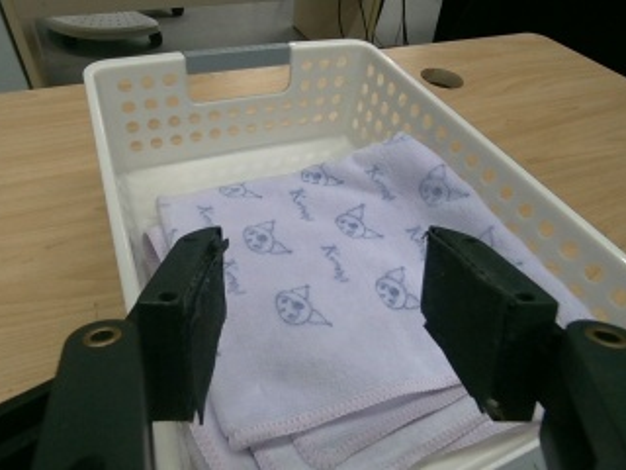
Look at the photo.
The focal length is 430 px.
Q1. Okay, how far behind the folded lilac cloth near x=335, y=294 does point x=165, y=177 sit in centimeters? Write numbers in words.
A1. nine centimetres

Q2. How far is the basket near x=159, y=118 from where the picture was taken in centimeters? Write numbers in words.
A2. thirty centimetres

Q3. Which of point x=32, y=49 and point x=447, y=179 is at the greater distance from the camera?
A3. point x=32, y=49

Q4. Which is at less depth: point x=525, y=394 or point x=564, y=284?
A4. point x=525, y=394

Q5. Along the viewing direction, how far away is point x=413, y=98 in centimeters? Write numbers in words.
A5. thirty centimetres

